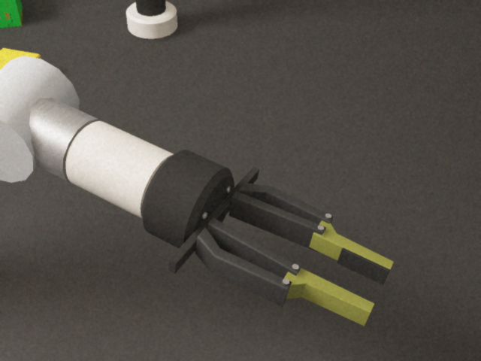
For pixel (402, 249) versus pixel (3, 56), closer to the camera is pixel (402, 249).
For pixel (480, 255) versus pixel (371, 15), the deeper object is pixel (371, 15).
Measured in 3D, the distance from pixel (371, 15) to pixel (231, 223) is 0.57m.
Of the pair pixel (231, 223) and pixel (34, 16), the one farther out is pixel (34, 16).
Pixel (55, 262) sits 0.65m from the camera.
